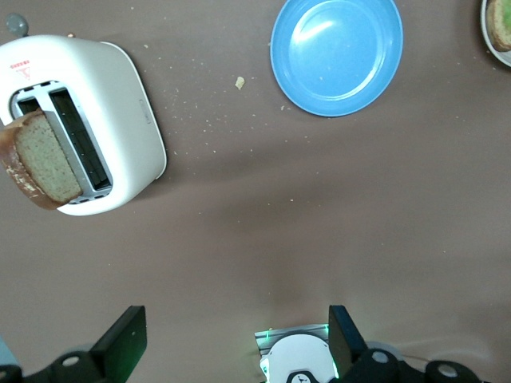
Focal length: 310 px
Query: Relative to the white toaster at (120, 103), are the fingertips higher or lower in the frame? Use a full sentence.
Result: The fingertips are lower in the frame.
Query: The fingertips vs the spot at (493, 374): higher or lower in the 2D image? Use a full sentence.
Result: In the 2D image, the fingertips appear higher than the spot at (493, 374).
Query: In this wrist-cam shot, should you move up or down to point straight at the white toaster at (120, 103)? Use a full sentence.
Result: For pointing at the white toaster at (120, 103), the required shift in the wrist image is up.
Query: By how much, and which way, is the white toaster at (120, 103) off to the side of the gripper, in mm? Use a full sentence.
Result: The lateral shift required before the jaws line up with the white toaster at (120, 103) is 175 millimeters left.
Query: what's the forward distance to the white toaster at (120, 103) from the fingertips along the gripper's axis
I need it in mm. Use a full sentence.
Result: Along the gripper's pointing direction, the white toaster at (120, 103) lies ahead of the fingertips by 265 millimeters.
